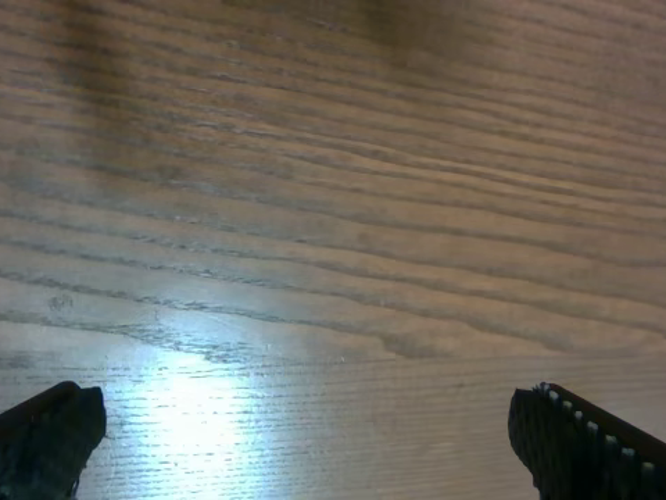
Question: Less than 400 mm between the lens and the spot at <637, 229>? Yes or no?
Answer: yes

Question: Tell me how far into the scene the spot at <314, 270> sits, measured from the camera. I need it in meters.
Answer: 0.189 m

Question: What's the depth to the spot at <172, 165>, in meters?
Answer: 0.159 m

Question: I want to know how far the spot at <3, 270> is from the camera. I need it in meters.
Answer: 0.152 m

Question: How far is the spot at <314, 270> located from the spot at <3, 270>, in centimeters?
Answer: 11.4 cm

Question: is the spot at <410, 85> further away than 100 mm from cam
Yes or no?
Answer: yes

